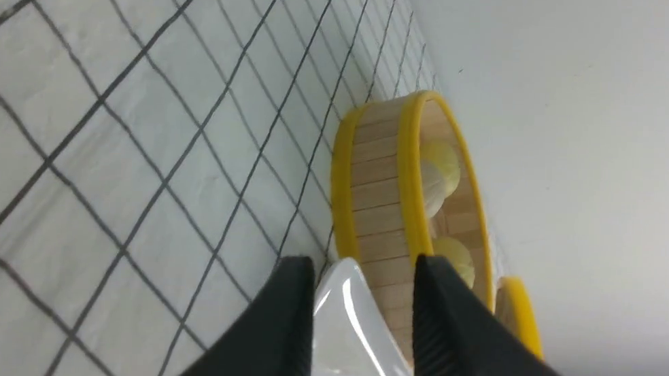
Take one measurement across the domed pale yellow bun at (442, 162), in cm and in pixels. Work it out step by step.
Actual span ≈ 5.0 cm
Endpoints: (429, 141), (457, 185)
Span in pixels = √((457 − 429)² + (185 − 141)²) = 52 px
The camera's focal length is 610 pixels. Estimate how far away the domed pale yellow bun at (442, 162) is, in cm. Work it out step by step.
Distance = focal length × actual span ÷ span in pixels = 610 × 5.0 ÷ 52 = 58.7 cm
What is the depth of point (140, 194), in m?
0.257
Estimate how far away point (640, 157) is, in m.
0.801
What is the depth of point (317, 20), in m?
0.482
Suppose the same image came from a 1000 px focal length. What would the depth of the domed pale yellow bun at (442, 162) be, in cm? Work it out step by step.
Distance = focal length × actual span ÷ span in pixels = 1000 × 5.0 ÷ 52 = 96.2 cm
